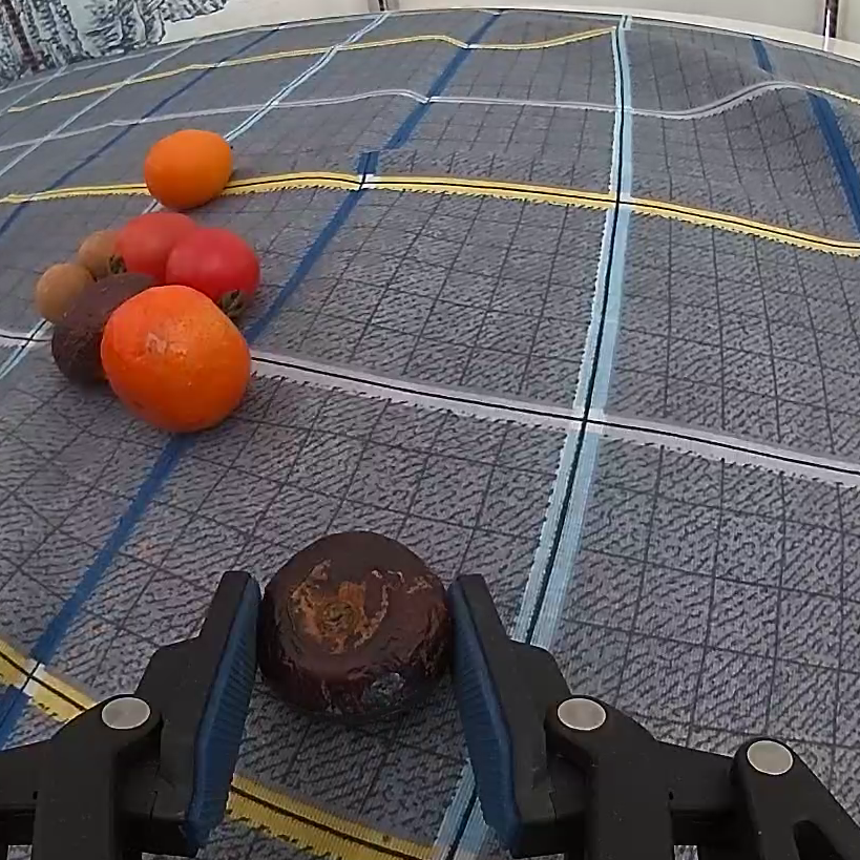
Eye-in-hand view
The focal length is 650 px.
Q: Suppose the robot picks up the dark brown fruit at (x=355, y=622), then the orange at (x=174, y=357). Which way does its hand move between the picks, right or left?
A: left
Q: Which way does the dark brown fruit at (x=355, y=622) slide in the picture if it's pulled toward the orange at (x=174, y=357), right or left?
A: left
